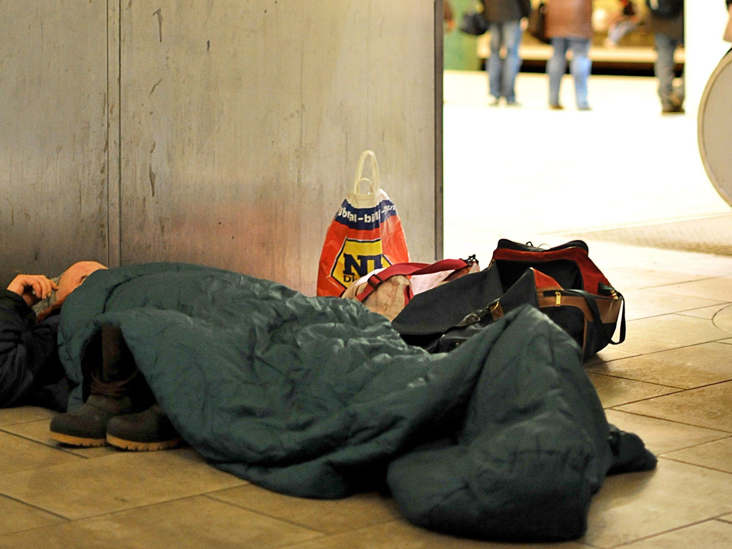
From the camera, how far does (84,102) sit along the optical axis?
24.0ft

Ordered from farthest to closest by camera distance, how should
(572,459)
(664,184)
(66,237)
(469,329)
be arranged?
1. (664,184)
2. (66,237)
3. (469,329)
4. (572,459)

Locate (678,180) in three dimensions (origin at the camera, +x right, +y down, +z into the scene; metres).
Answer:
(2.29, -0.69, 16.55)

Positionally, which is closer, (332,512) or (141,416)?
(332,512)

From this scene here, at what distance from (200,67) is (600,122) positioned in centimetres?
1607

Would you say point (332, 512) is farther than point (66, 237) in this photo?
No

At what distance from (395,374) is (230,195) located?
3497mm

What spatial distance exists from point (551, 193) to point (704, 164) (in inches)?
147

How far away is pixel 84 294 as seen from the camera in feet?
19.5

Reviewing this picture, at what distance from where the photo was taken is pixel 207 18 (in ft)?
25.8

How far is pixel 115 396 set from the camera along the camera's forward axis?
17.1 ft

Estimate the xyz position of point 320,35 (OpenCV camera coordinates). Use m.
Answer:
(-0.17, -0.90, 8.53)

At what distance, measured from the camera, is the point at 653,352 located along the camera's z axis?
716cm

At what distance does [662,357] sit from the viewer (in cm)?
702

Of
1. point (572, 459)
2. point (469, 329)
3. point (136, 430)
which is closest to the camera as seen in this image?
point (572, 459)

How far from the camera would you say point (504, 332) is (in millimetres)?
4543

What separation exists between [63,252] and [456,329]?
5.39 ft

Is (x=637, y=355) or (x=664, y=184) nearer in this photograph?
(x=637, y=355)

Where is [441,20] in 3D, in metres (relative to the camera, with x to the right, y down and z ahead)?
(0.31, -1.06, 9.39)

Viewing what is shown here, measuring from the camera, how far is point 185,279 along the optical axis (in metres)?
5.94

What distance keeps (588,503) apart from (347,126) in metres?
4.84

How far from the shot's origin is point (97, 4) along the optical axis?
7.30 meters

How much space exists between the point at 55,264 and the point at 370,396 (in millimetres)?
2854
